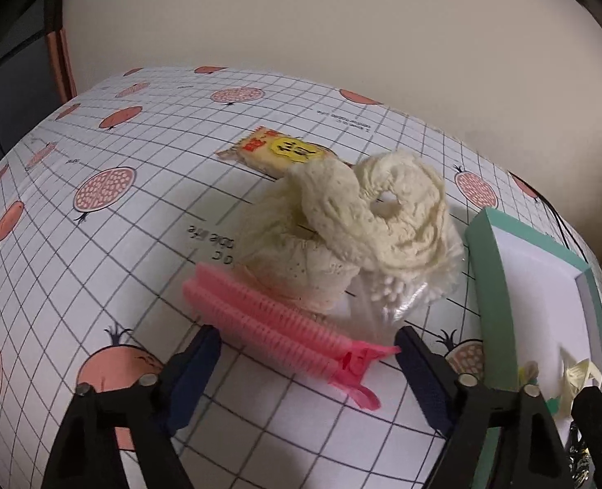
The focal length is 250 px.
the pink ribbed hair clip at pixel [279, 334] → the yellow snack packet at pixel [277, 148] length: 130 mm
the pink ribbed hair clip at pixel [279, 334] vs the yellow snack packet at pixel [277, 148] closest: the pink ribbed hair clip
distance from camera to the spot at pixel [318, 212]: 105 mm
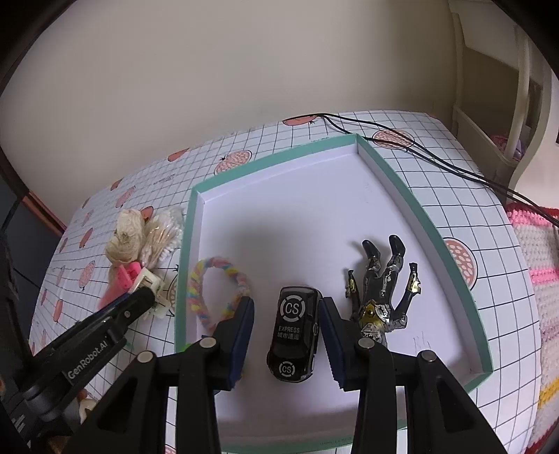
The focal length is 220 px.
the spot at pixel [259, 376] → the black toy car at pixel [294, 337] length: 53 mm
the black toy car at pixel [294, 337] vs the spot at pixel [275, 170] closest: the black toy car at pixel [294, 337]
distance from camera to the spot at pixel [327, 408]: 119 mm
